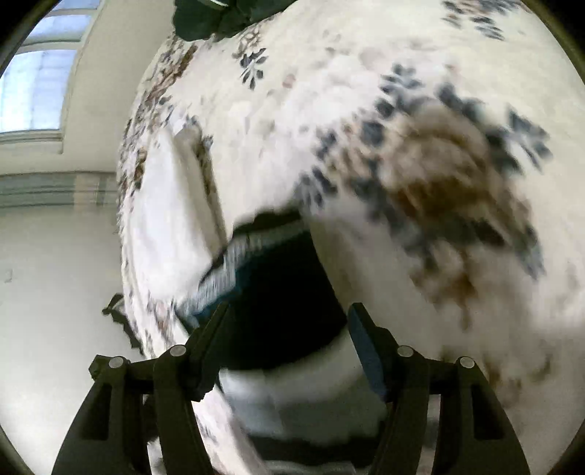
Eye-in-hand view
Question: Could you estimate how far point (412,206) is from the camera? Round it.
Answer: I'd say 10cm.

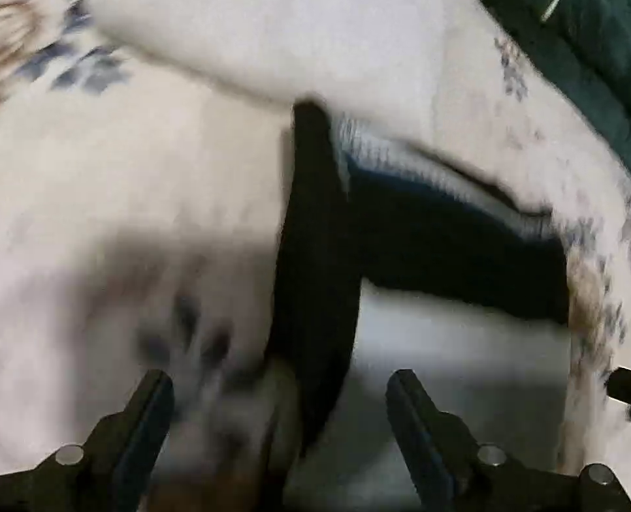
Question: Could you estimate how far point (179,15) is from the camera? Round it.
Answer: I'd say 20cm.

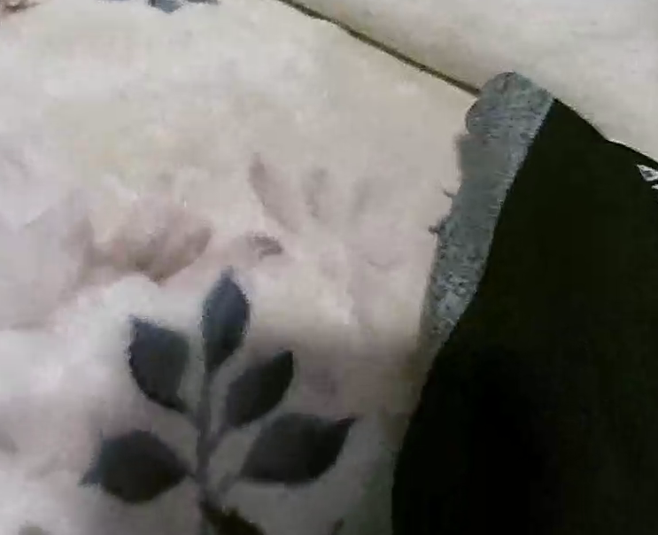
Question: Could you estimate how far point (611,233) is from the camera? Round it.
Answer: I'd say 15cm.

